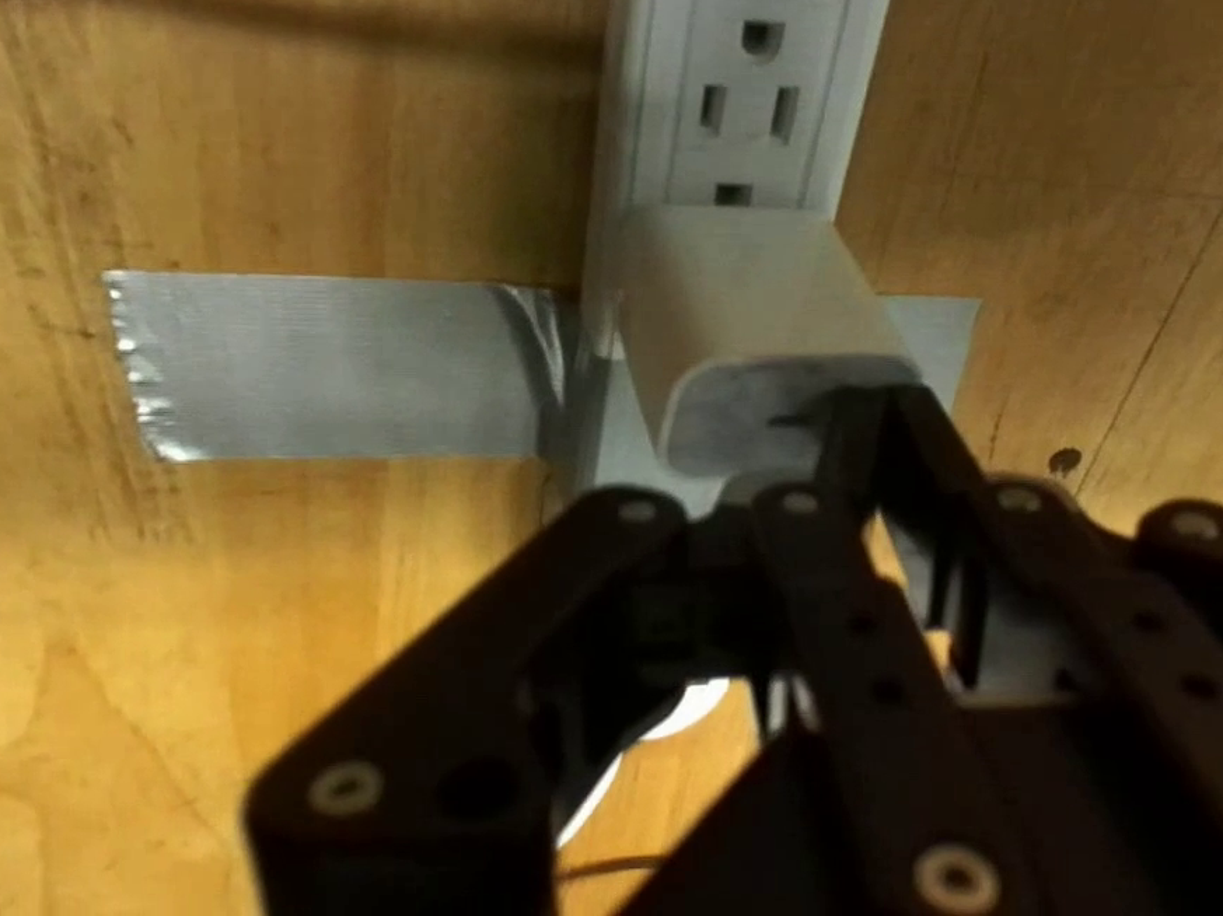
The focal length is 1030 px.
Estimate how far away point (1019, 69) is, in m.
0.216
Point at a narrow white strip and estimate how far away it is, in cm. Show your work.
Position in the image: (743, 81)
Endpoints: (598, 115), (853, 142)
Size in the image = sqrt((853 - 598)**2 + (142 - 115)**2) = 256 px
Real size ~ 4.7 cm
Distance from the camera = focal length * real size / size in the image = 1030 * 4.7 / 256 = 18.9 cm
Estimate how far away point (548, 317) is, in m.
0.231
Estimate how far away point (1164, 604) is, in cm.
10.0
